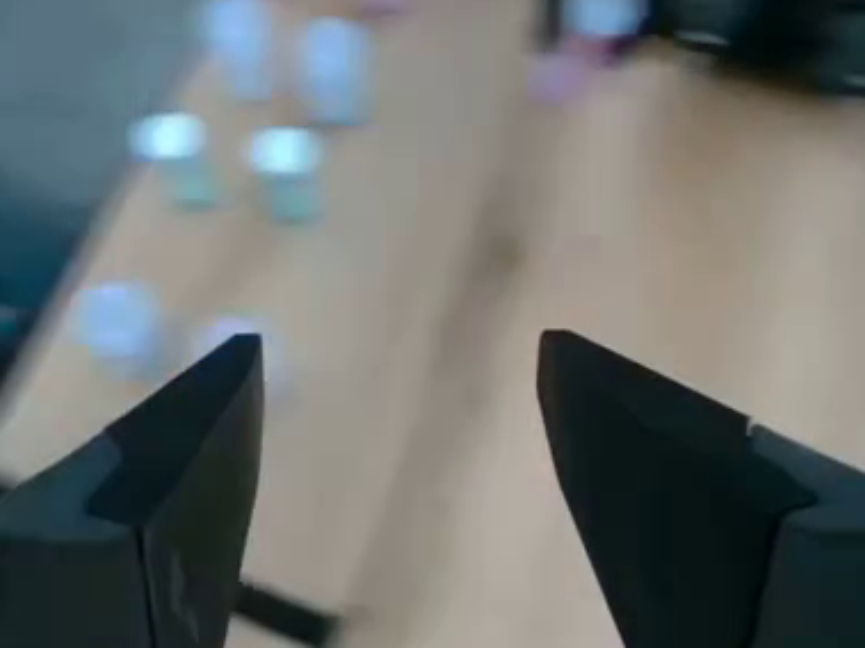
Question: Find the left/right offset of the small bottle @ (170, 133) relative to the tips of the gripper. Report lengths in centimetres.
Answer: 10.4 centimetres to the left

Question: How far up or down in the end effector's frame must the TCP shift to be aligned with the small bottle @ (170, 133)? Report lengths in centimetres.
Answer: 2.5 centimetres down

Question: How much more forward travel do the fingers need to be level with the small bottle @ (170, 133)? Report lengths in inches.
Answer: 10.9 inches

